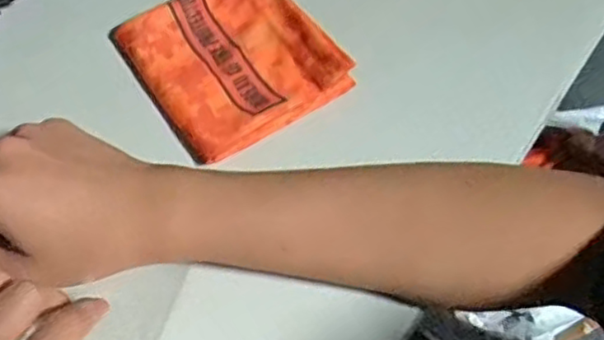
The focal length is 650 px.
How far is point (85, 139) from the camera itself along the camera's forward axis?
1.133 ft

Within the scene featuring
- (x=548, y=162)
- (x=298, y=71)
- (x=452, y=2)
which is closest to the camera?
(x=298, y=71)

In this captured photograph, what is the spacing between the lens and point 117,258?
32.5 centimetres

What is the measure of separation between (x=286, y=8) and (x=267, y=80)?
56 millimetres

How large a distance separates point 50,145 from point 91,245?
0.059 metres

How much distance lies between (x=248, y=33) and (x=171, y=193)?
0.533 ft

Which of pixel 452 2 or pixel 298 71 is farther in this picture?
pixel 452 2

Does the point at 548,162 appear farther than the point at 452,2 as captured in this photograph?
Yes

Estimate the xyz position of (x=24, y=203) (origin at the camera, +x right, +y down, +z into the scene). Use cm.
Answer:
(-13.9, 1.7, 30.6)

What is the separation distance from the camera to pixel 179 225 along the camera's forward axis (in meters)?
0.337

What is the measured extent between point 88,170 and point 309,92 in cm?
16.5

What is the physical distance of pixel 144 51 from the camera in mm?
431

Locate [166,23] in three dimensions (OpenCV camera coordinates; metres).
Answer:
(-0.095, -0.101, 0.443)

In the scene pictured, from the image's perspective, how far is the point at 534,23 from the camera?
69.3 centimetres

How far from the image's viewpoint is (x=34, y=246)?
0.311 metres

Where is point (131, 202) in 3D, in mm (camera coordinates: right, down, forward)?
(-89, 17, 327)

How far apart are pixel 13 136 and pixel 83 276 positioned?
83 millimetres

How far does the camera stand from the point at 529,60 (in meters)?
0.703

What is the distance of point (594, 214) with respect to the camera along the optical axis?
0.385 metres

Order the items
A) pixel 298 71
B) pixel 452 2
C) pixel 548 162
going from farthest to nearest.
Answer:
1. pixel 548 162
2. pixel 452 2
3. pixel 298 71

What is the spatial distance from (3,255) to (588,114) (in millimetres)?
743

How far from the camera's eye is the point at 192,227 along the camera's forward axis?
340 millimetres
